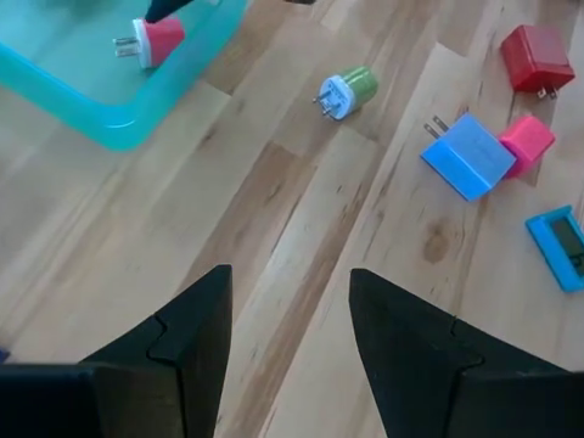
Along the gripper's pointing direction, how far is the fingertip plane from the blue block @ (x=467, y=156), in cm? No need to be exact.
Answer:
21
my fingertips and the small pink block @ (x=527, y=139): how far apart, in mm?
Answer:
304
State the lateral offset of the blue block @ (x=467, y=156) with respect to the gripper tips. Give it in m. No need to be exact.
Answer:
right: 0.15
